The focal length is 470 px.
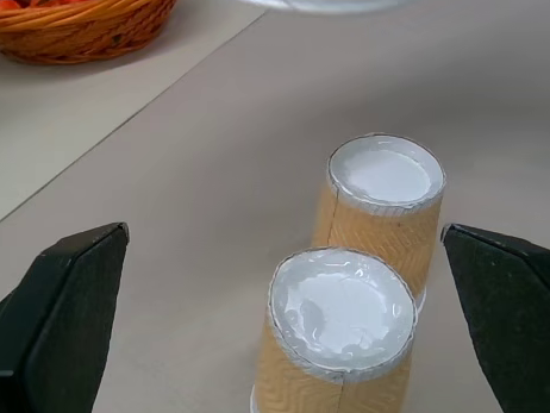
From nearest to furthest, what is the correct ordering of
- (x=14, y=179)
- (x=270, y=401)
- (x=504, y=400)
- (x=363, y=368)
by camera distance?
(x=504, y=400) → (x=363, y=368) → (x=270, y=401) → (x=14, y=179)

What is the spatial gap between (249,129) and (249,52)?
12.4 centimetres

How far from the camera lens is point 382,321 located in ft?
0.488

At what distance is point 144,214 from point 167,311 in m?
0.079

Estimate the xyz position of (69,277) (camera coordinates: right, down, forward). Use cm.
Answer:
(-3.1, 1.1, 6.9)

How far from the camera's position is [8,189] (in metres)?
0.329

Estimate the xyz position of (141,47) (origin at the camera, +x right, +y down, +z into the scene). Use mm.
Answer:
(-136, -162, 466)

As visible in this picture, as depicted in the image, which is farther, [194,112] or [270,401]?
[194,112]

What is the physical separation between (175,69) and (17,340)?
1.340 feet

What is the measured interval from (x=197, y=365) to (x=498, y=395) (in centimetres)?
17.1

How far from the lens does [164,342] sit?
239 millimetres

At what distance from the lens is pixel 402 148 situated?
0.729ft

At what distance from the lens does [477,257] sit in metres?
0.089

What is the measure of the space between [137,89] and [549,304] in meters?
0.397

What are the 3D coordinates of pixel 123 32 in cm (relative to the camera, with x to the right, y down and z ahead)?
(-14.4, -16.6, 43.5)

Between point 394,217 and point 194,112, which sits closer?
point 394,217

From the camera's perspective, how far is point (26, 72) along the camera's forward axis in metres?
0.445

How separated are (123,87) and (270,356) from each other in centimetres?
33.4

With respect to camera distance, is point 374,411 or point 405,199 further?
point 405,199

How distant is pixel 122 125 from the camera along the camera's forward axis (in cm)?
38.1

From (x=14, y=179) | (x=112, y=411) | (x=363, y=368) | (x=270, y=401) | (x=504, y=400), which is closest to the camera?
(x=504, y=400)

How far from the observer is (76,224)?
302 millimetres

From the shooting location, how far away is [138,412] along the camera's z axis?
0.701 ft
